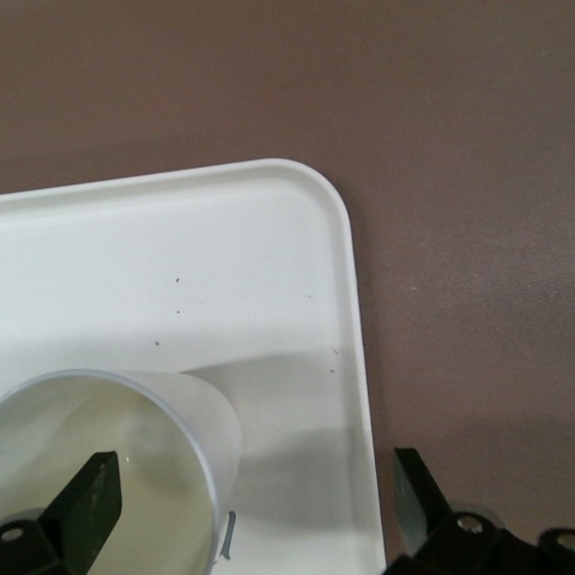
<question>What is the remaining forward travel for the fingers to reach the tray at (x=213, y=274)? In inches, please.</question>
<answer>2.0</answer>
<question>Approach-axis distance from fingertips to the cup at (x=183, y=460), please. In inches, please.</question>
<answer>1.4</answer>
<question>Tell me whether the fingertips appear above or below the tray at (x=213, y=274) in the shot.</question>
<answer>below</answer>
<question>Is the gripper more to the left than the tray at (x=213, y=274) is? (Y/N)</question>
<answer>N</answer>
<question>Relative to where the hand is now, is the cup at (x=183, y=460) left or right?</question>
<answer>left</answer>
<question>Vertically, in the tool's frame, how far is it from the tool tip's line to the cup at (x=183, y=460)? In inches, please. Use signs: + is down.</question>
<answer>0.8</answer>
